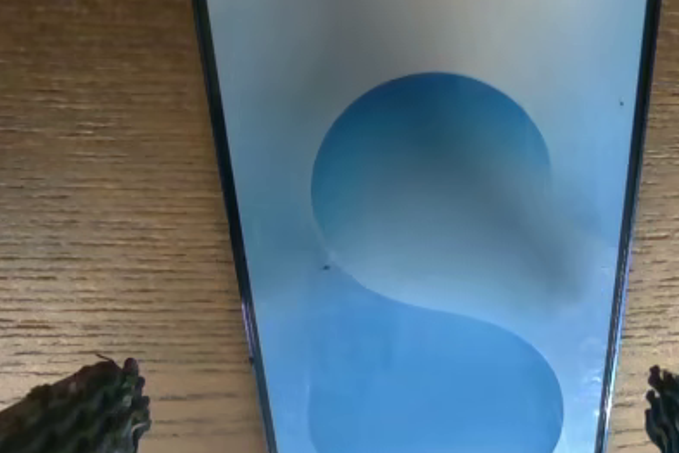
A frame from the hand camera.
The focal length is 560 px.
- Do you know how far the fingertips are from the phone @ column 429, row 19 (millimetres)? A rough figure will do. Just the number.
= 63
